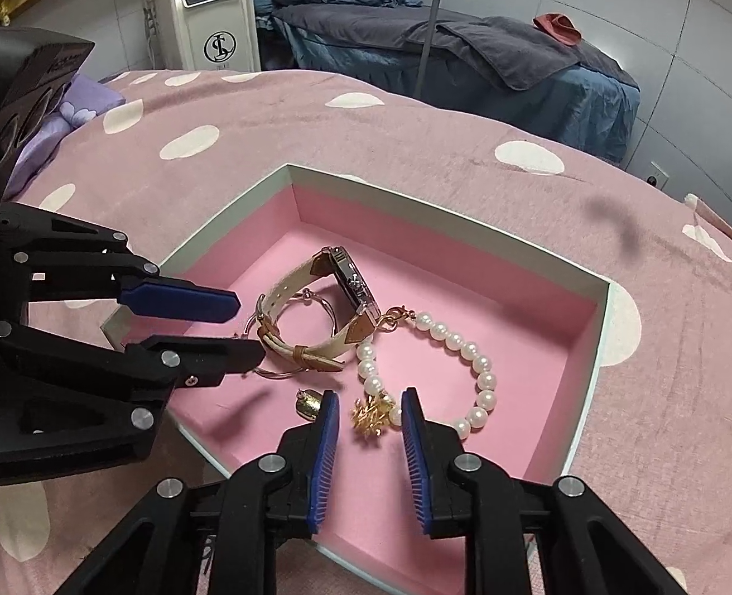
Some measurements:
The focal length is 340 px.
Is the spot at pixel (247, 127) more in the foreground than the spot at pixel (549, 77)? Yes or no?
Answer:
Yes.
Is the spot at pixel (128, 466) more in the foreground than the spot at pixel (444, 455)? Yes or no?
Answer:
No.
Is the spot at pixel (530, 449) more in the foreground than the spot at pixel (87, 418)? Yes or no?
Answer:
No.
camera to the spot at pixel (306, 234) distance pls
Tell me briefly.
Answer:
Maybe 228 mm.
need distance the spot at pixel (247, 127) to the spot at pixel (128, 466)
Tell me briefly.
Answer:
approx 335 mm
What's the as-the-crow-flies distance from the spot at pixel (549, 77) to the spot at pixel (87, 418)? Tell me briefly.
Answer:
Estimated: 812 mm.
